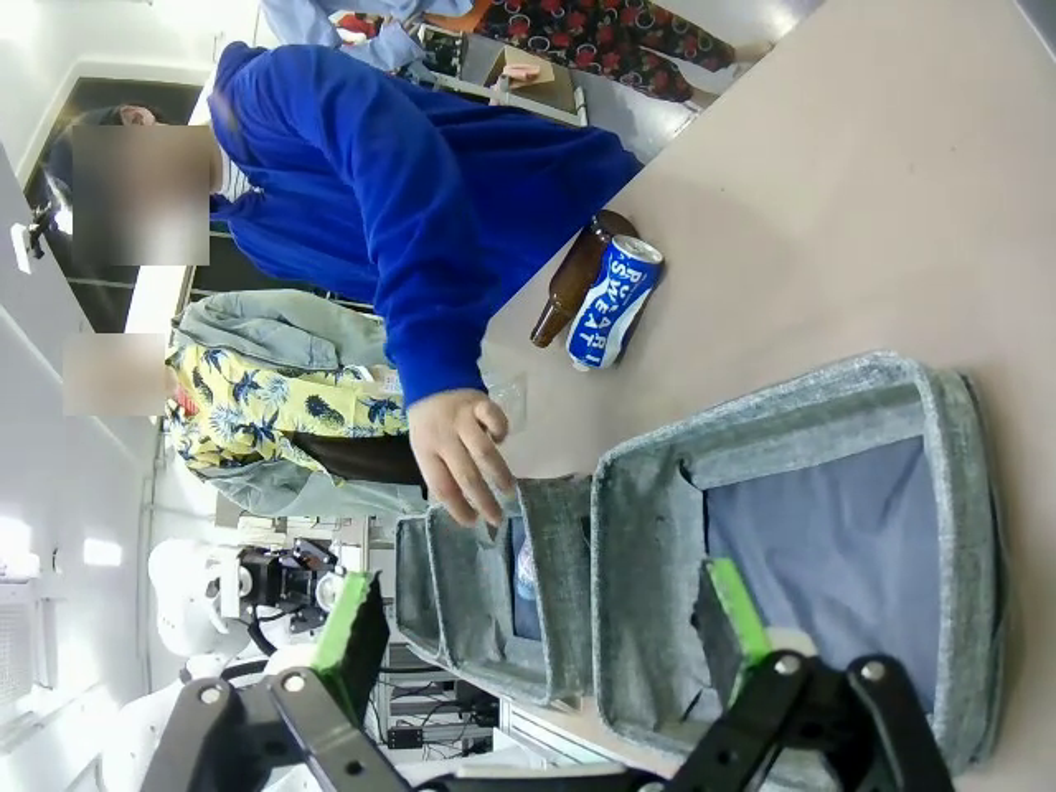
Q: I'd like to know the width of the blue can at (632, 264). In inches, please.
A: 2.1 in.
Q: Which one is farther, camera-wise: the brown bottle at (573, 279) or the blue can at (632, 264)?
A: The brown bottle.
Q: Quick question, how long is the blue can at (632, 264)? In inches, please.
A: 5.6 in.
